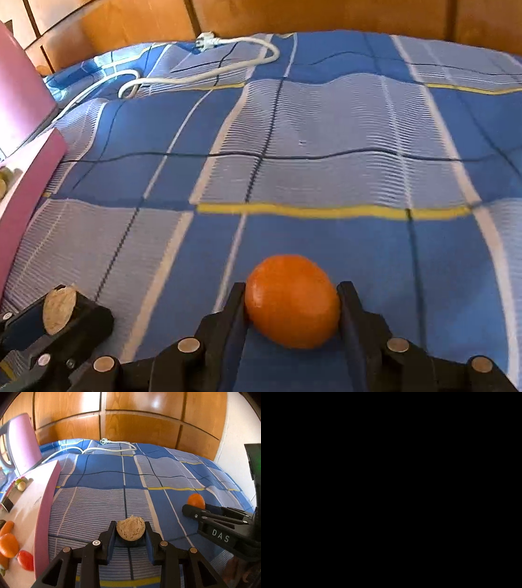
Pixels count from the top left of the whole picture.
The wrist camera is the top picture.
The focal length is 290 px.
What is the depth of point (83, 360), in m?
0.10
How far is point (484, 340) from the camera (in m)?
0.10
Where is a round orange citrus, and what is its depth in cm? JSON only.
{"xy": [293, 301], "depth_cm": 9.8}
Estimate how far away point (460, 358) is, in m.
0.09
